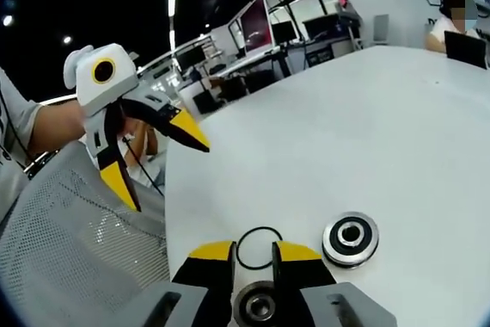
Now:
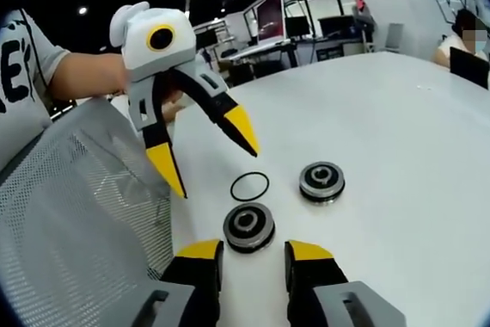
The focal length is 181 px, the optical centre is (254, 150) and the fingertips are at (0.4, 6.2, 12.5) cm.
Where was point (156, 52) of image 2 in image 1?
[102, 85]
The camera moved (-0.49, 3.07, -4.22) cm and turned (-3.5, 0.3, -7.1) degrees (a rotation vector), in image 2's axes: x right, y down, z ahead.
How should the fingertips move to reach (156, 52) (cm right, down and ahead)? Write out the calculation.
Match in image 1: (102, 85)
Lens distortion: too large to triangulate
Depth by eye: about 13.8 cm
Right of the camera: about -9.4 cm
Down from the camera: about -9.4 cm
From the fingertips = (right, down, depth) - fingertips = (-9.4, -9.4, 13.8) - (0.4, 6.2, 12.5) = (-9.8, -15.6, 1.3) cm
Would closing now pinch that exact spot? no
